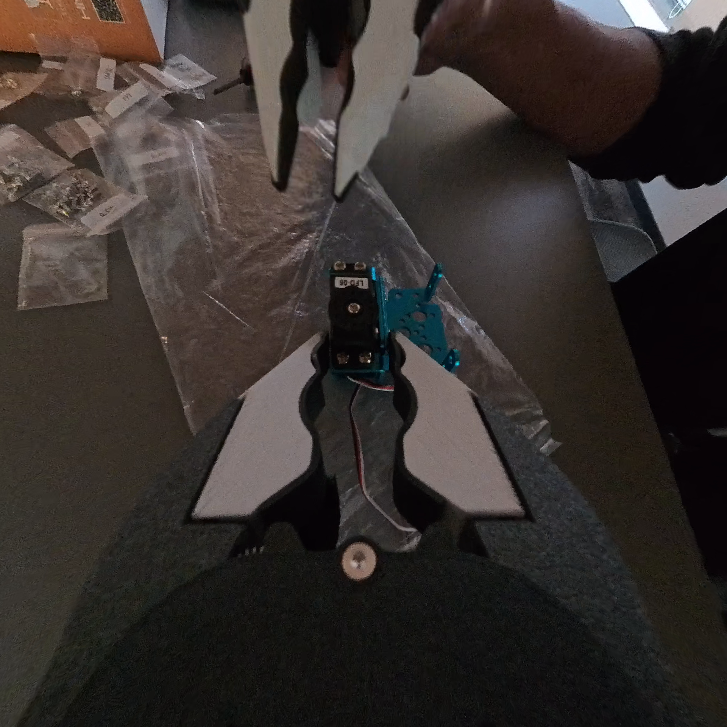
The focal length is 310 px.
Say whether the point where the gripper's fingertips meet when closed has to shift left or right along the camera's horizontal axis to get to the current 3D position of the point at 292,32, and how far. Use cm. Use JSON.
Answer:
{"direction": "left", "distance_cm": 2.9}

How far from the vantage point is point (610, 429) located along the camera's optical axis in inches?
7.38

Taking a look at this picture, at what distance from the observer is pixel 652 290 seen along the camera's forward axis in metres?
0.25

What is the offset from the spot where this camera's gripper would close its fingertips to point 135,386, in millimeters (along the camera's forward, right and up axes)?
(1, -115, -26)

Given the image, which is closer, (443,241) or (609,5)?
(443,241)

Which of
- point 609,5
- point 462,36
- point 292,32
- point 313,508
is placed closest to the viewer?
point 313,508

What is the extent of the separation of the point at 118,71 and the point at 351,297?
28.0cm

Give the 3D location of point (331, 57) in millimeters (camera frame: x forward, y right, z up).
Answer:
(161, -17, 161)

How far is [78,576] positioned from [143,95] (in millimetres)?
284

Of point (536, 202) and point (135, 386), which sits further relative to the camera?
point (536, 202)

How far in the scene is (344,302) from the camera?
12.9cm

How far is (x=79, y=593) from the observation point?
0.398 feet

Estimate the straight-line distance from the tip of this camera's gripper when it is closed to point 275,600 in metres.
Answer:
0.12

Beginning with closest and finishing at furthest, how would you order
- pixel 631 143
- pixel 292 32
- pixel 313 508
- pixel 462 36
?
pixel 313 508 → pixel 292 32 → pixel 462 36 → pixel 631 143

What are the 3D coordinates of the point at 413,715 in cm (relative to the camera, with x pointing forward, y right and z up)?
(3.7, 0.6, -4.3)

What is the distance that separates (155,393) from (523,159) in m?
0.35

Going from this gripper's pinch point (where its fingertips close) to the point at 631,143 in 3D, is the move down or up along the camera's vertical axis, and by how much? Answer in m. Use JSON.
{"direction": "up", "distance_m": 0.197}

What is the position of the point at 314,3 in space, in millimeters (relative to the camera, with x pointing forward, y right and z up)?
(132, -21, 155)

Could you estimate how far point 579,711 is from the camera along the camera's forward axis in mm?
38

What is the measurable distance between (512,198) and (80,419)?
1.067ft

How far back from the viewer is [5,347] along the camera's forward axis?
0.15 m

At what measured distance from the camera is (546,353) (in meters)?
0.20

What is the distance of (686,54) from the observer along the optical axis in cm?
26.0

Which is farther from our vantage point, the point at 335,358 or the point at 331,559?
the point at 335,358

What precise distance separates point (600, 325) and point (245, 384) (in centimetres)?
24.2

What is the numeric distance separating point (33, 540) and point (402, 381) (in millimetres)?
164

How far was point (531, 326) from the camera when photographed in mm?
208
